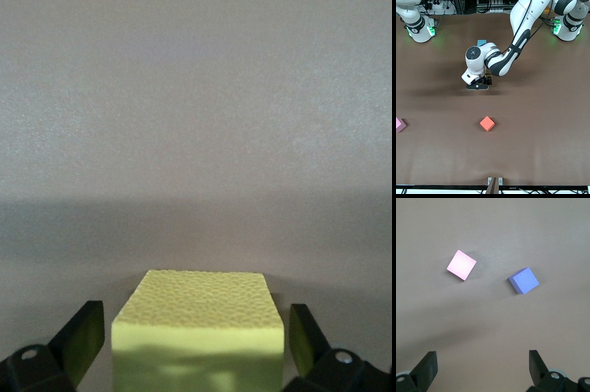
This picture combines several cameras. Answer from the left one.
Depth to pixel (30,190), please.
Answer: 16.6cm
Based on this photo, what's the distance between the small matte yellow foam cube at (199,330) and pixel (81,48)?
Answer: 14.0cm
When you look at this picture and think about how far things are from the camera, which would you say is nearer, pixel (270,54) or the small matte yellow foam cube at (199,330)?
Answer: the small matte yellow foam cube at (199,330)
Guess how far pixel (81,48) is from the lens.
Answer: 15.7cm
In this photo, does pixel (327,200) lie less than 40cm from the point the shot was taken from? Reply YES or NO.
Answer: YES
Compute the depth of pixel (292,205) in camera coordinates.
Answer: 15.6cm
